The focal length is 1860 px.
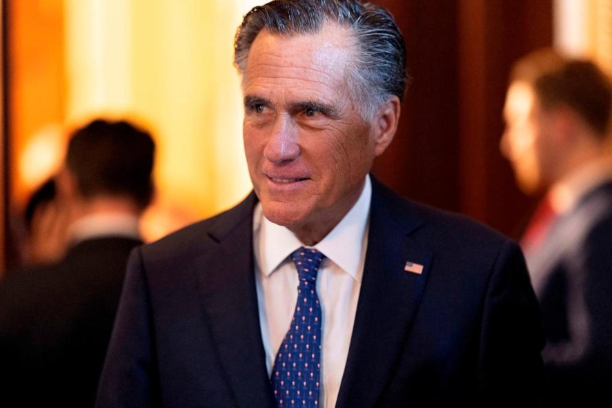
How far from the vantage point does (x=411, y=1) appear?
905 centimetres

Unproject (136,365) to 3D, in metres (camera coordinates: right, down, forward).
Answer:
(-0.37, 0.35, 4.08)

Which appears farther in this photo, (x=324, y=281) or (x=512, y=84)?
(x=512, y=84)

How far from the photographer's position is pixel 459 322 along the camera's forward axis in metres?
4.08

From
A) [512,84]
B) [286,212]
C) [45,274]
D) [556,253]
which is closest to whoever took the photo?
[286,212]

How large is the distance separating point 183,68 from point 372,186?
464 centimetres

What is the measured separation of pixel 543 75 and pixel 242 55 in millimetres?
3128

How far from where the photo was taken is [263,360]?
13.1 feet

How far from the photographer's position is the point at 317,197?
4.01 metres

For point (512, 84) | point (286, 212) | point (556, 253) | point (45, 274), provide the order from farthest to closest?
point (512, 84)
point (556, 253)
point (45, 274)
point (286, 212)

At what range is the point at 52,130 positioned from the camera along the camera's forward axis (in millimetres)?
8782

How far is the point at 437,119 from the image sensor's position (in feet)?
29.8

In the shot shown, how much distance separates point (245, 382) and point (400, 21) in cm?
522

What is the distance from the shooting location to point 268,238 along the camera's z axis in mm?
4332

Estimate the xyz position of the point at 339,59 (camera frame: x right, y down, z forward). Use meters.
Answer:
(0.07, -0.31, 4.01)

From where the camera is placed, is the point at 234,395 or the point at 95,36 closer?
the point at 234,395

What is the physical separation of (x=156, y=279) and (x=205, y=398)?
36cm

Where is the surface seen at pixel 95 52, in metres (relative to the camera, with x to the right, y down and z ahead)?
(-1.01, -0.72, 8.91)

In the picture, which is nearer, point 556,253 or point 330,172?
point 330,172

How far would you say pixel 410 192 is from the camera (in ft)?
29.8

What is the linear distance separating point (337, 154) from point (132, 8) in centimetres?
512

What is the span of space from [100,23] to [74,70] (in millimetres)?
264

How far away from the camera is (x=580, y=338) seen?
605cm
